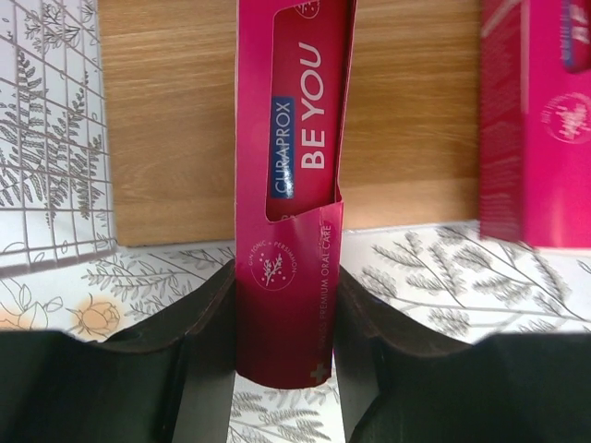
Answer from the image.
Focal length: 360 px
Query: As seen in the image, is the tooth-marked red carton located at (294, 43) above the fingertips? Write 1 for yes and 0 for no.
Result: 1
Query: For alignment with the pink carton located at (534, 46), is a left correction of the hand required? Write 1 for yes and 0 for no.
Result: 0
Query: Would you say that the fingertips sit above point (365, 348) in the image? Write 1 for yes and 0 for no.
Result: 1
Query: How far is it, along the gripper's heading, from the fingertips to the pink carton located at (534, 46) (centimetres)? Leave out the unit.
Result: 3.9
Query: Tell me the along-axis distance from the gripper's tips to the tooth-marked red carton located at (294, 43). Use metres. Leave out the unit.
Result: 0.029
